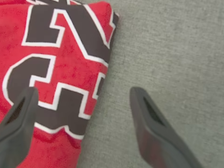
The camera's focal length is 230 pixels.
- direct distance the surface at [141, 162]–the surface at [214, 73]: 8.0 cm
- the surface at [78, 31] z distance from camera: 14.6 cm
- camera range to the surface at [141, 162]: 16.6 cm
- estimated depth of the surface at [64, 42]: 14.4 cm
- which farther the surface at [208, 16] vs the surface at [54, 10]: the surface at [208, 16]
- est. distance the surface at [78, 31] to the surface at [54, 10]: 2.3 cm
